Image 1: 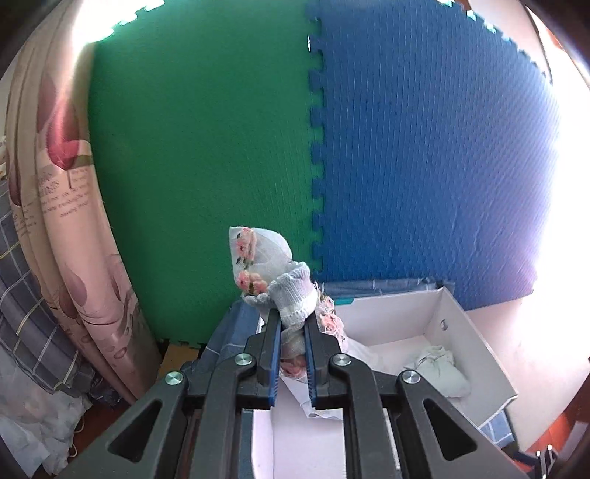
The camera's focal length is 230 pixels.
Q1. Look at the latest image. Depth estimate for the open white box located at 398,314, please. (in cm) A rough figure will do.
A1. about 32 centimetres

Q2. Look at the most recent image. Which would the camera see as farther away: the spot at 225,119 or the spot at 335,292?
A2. the spot at 335,292

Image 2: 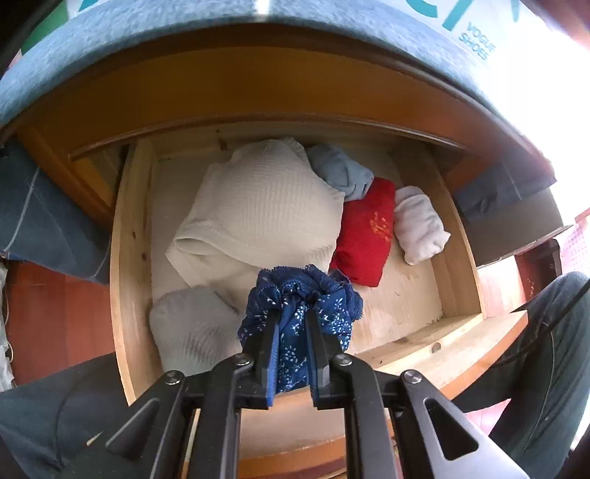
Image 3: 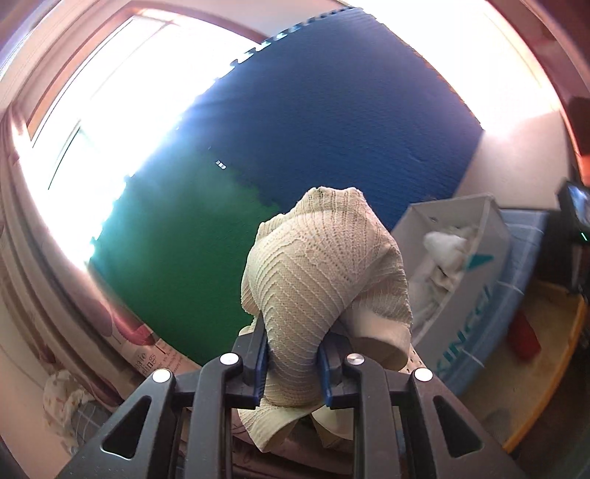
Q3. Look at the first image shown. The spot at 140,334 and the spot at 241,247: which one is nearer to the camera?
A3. the spot at 241,247

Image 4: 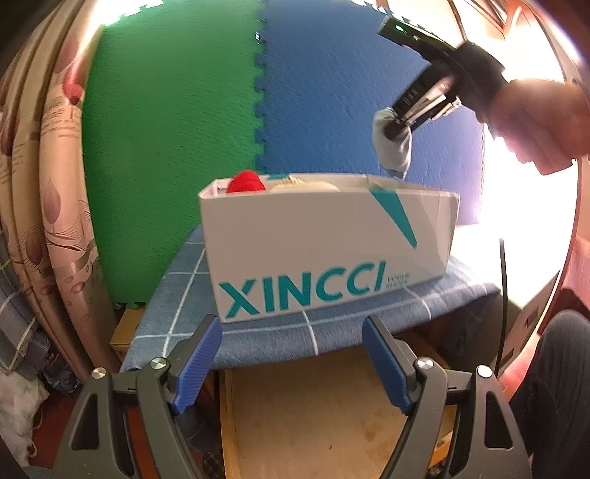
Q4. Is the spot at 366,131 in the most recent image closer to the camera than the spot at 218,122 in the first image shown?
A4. no

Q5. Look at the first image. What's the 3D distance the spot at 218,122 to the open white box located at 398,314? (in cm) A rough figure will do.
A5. about 47 centimetres

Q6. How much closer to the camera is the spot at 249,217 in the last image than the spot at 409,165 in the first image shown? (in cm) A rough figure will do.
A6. 24 centimetres

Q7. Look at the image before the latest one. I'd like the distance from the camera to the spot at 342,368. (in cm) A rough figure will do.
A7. about 7 centimetres

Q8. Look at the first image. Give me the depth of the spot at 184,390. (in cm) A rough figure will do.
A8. about 6 centimetres

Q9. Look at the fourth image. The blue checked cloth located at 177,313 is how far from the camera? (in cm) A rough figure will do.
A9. about 21 centimetres

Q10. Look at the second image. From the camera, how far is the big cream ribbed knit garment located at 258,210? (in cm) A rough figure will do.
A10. about 17 centimetres

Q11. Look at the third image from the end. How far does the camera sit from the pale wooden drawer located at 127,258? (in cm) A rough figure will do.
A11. about 15 centimetres

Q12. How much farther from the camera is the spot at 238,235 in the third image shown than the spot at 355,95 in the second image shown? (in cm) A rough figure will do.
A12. 51 centimetres

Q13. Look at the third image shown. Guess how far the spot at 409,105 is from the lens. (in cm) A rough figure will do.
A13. about 64 centimetres

